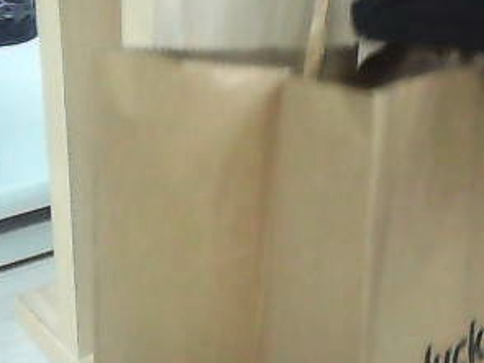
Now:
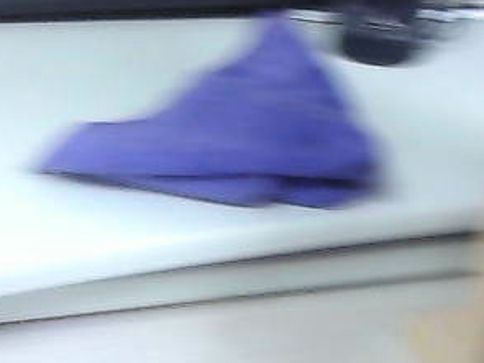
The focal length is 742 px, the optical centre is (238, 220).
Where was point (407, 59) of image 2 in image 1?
[17, 37]
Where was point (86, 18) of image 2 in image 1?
out of view
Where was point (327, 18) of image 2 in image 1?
out of view
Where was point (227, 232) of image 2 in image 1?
out of view
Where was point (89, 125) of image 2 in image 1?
out of view
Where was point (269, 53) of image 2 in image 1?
out of view
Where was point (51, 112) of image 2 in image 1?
out of view
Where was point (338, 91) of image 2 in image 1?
out of view
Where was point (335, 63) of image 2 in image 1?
out of view
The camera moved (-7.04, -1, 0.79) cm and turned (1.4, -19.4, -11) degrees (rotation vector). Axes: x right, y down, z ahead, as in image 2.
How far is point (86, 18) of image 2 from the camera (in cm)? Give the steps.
In image 1: out of view, so can't triangulate
Estimated depth ≈ 58.7 cm
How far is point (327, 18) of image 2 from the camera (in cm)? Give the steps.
In image 1: out of view, so can't triangulate
Estimated depth ≈ 61.3 cm
